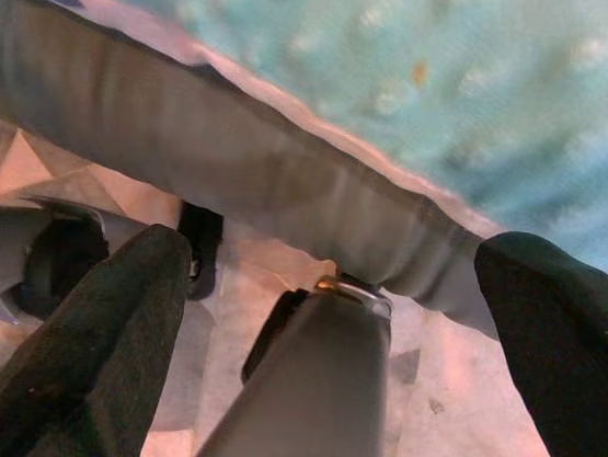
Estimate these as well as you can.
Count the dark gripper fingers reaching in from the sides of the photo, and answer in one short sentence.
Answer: There are two dark gripper fingers.
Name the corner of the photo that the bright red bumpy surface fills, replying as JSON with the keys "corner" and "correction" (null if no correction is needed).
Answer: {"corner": "top right", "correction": "The bumpy surface is teal or light blue, not bright red."}
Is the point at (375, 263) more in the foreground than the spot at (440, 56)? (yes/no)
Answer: No.
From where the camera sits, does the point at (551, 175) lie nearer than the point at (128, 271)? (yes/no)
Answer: No.
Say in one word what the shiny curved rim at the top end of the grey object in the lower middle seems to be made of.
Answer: Metal
